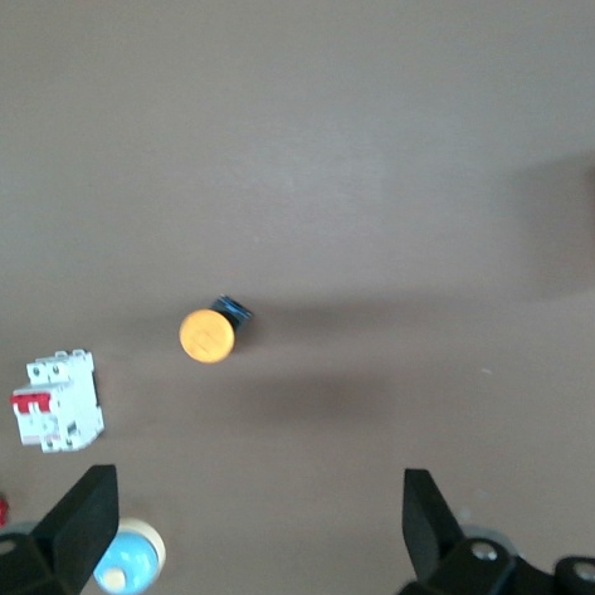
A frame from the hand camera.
Trimming a strip off just one side edge, which side, left or right, would you crop to cut out the breaker @ (58,411) but keep the yellow button @ (206,332)? Answer: Left.
After the wrist spins the camera 180 degrees about its viewing axis, where does the yellow button @ (206,332) appear, left or right? Answer: Right.
If grasping right here misses the breaker @ (58,411), should the retry be further to the right or left in the camera view? Answer: Left.
